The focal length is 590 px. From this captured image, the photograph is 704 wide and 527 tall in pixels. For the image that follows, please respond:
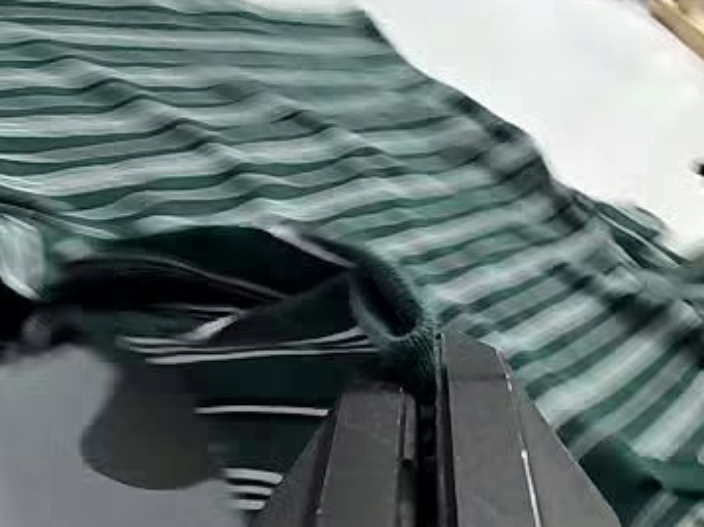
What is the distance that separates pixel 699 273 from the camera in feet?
1.24

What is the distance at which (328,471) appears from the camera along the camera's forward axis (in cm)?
6.5

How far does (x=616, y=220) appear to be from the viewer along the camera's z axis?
397 millimetres

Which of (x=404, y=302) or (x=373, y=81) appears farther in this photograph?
(x=373, y=81)

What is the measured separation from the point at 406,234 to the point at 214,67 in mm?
163

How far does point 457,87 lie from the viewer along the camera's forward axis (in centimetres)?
48.4

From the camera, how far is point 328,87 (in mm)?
411

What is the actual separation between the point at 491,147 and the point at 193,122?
20.0 centimetres

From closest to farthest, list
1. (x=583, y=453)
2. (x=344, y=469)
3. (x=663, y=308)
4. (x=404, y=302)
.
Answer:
(x=344, y=469)
(x=404, y=302)
(x=583, y=453)
(x=663, y=308)

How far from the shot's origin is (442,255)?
12.24 inches

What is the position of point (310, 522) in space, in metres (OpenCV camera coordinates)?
(-0.004, 0.027, 0.060)

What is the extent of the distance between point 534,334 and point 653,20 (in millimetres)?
800

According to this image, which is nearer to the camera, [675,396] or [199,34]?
[675,396]

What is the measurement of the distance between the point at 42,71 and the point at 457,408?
0.32 m

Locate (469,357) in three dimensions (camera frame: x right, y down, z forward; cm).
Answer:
(1.7, 1.3, 8.2)

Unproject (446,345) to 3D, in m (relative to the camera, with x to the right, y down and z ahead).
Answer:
(0.014, 0.012, 0.084)

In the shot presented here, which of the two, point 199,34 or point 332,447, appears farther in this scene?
point 199,34

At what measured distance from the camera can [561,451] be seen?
6.5 centimetres

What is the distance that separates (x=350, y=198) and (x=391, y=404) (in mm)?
252

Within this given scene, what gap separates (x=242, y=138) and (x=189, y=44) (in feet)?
0.33

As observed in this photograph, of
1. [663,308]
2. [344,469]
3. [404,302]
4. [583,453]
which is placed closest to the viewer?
[344,469]

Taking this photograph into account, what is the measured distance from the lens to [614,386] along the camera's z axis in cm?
27.2

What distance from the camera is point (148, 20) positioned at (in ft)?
1.29
